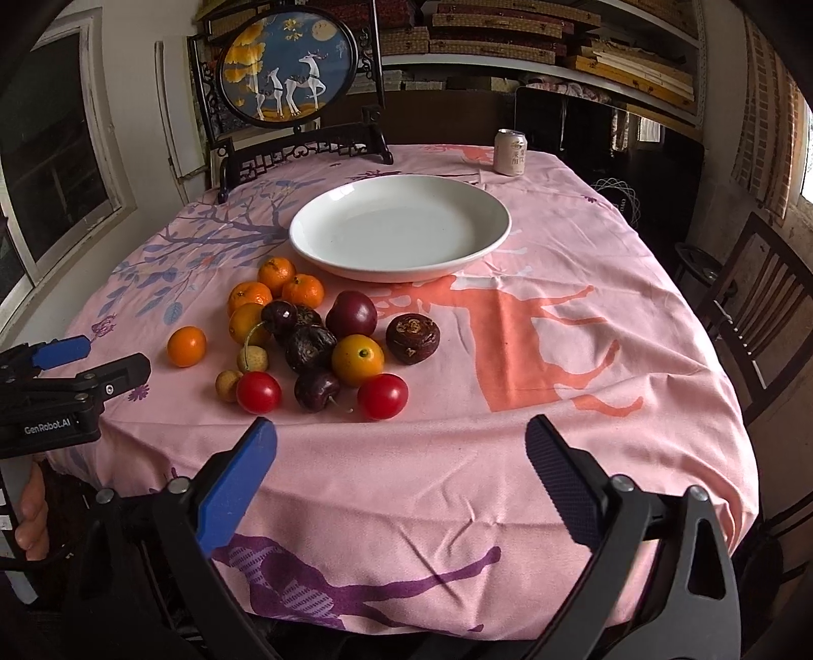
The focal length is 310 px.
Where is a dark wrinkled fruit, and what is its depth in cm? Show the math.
Position in the image: (413, 335)
Edge pixels: (396, 317), (429, 356)
Size in the image = sqrt((429 - 396)^2 + (356 - 317)^2) = 51 px
Actual size ≈ 3.9 cm
Distance = focal length * actual size / size in the image = 310 * 3.9 / 51 = 23.7 cm
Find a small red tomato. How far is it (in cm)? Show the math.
Position in the image: (382, 395)
Edge pixels: (360, 408), (406, 385)
Size in the image = sqrt((406 - 360)^2 + (408 - 385)^2) = 51 px
Actual size ≈ 3.3 cm
Distance = focal length * actual size / size in the image = 310 * 3.3 / 51 = 20.1 cm
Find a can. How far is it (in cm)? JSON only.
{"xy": [509, 143], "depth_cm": 48.9}
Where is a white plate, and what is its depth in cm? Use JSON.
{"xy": [399, 228], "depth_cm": 36.7}
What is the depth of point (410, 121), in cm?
109.8
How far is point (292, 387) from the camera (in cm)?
21.9
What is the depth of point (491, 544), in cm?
13.1
